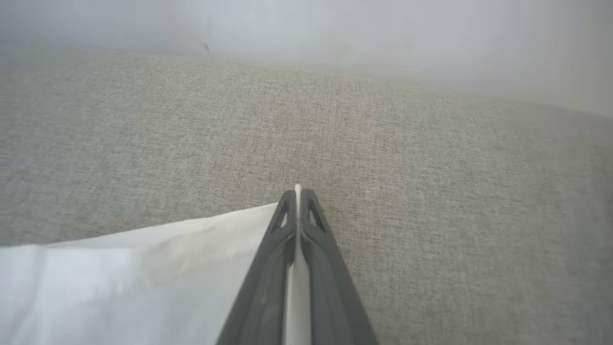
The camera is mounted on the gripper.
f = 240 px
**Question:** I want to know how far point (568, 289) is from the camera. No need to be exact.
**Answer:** It's about 10 cm away.

